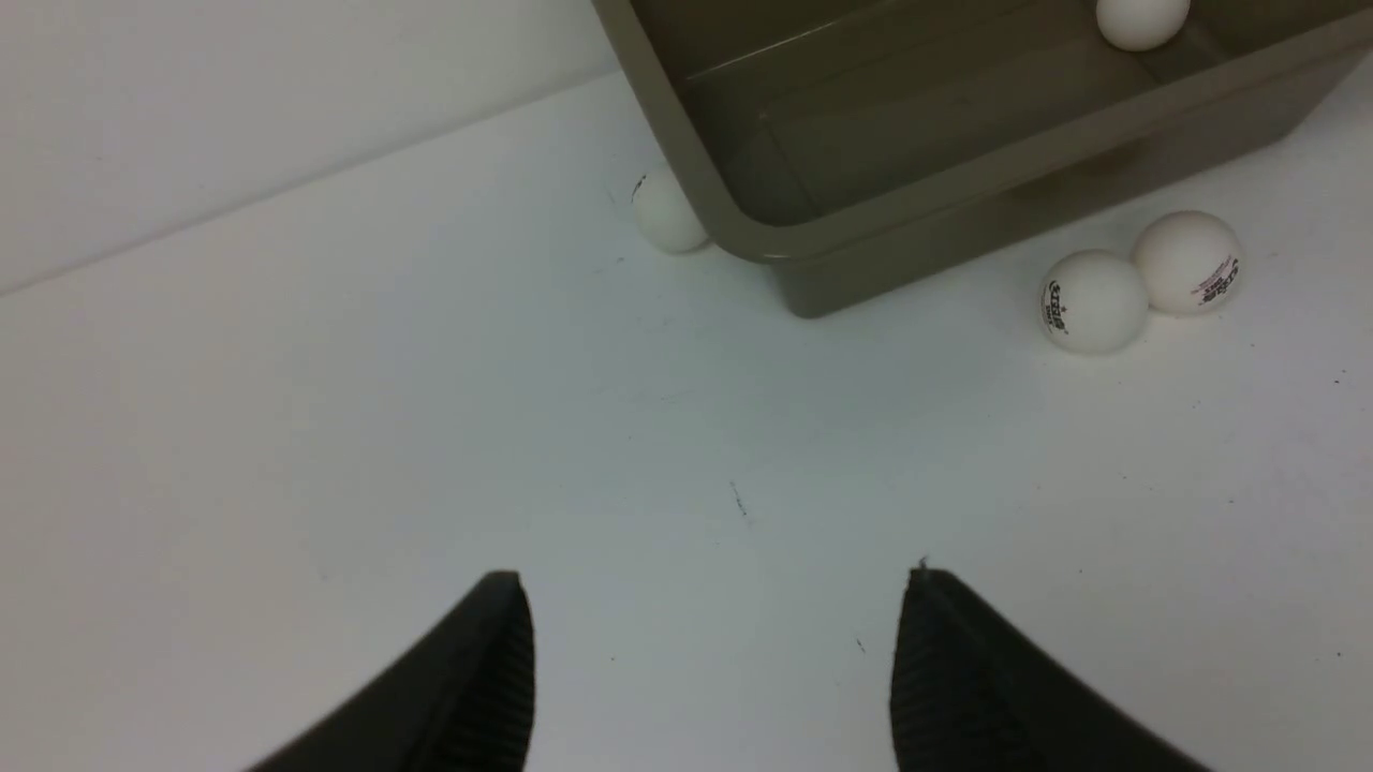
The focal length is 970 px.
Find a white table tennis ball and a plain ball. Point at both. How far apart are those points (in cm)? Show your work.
White table tennis ball: at (1189, 250), depth ≈ 37.4 cm
Plain ball: at (665, 216), depth ≈ 43.0 cm
Gap across the image ≈ 20.4 cm
Depth gap = 43.0 − 37.4 = 5.6 cm
Straight-line distance = √(gap across the image² + depth gap²) = √(20.4² + 5.6²) = 21.2 cm
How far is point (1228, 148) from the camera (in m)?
0.412
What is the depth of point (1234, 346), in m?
0.390
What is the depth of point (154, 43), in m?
0.426
